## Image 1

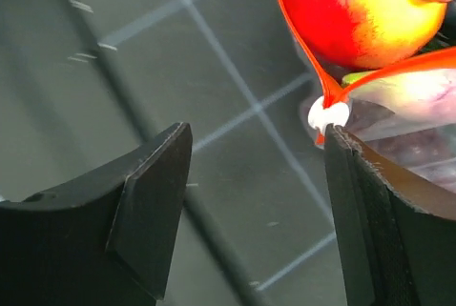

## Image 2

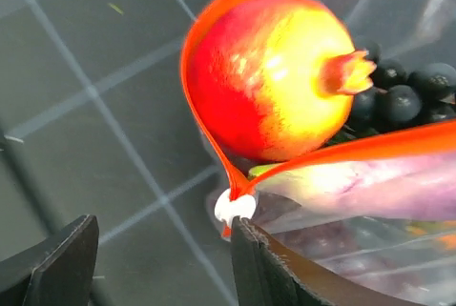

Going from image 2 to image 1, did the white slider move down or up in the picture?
up
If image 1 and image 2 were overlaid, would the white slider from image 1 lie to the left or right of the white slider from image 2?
right
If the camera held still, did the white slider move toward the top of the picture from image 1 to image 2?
no
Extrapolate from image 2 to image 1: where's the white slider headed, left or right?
right
